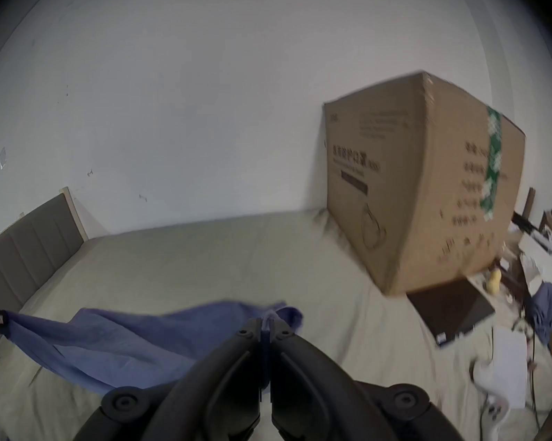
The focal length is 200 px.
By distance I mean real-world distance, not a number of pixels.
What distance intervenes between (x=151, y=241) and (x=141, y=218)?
0.807 feet

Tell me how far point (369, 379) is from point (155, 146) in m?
1.095

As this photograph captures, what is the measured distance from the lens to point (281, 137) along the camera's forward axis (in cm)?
82.1

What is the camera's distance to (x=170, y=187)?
2.826 feet

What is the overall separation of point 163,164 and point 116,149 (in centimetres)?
29.7

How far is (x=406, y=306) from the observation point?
0.377 m

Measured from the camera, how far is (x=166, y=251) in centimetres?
67.6

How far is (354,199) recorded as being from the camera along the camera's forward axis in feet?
2.006

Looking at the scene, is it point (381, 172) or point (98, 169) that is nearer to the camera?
point (381, 172)

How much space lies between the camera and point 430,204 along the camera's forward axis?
1.010 ft

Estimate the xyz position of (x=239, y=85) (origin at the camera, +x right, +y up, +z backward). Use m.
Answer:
(-0.145, 0.575, -0.707)

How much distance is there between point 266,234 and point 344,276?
34.6 centimetres

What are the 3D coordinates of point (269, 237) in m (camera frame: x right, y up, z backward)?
(-0.023, -0.062, -0.721)

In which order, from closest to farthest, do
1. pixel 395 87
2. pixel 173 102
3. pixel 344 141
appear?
pixel 395 87, pixel 344 141, pixel 173 102

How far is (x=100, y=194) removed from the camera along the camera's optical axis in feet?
2.694

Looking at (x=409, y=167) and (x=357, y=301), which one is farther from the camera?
(x=357, y=301)

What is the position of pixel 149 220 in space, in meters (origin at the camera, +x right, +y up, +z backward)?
(-0.680, 0.013, -0.920)

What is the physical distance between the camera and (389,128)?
35.8 centimetres

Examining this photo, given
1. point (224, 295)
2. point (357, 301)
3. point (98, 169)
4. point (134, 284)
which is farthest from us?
point (98, 169)

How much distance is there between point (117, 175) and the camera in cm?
79.7

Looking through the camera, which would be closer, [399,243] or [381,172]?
[399,243]

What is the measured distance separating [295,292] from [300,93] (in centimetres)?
77.9

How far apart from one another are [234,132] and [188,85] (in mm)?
309
